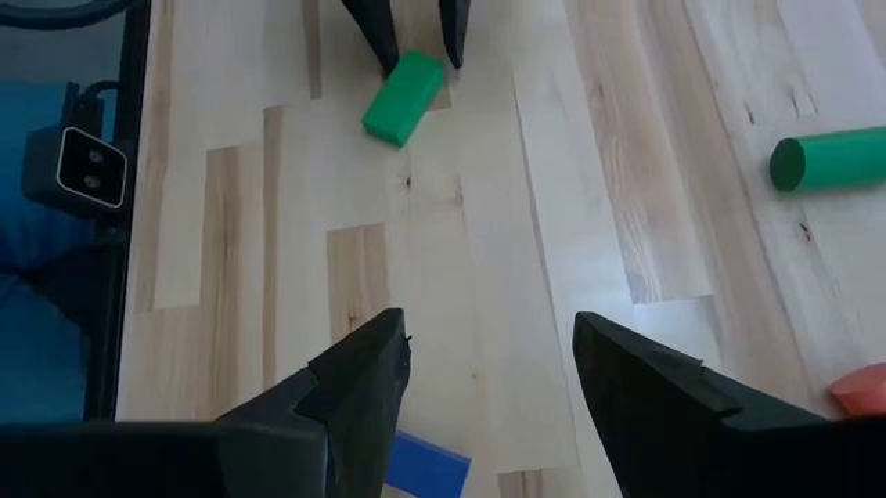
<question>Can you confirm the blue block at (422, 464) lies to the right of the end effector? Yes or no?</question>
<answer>No.</answer>
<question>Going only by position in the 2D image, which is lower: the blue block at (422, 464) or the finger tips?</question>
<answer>The blue block at (422, 464).</answer>
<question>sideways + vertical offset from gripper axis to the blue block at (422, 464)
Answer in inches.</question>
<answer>Left: 1.0 inches, then down: 5.0 inches.</answer>
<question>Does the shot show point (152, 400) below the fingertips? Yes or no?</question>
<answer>Yes.</answer>
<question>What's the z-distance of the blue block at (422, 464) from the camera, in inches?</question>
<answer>9.1 inches.</answer>
